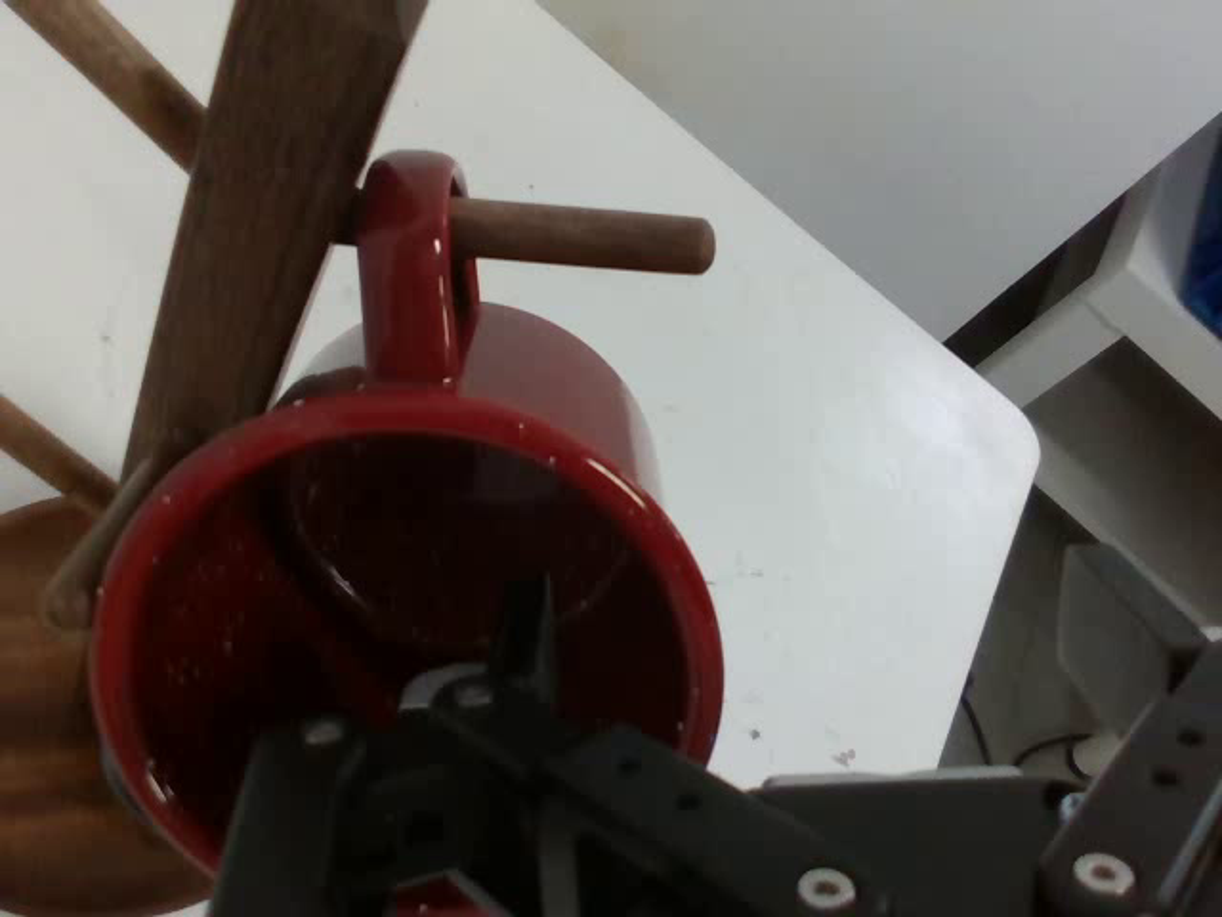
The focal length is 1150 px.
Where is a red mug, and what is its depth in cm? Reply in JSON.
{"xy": [411, 593], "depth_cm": 25.5}
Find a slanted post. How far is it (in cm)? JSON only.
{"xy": [268, 230], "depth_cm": 18.9}
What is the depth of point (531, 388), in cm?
20.0
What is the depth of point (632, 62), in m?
1.015
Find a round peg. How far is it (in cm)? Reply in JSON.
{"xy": [592, 237], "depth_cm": 18.6}
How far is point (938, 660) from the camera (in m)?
0.569
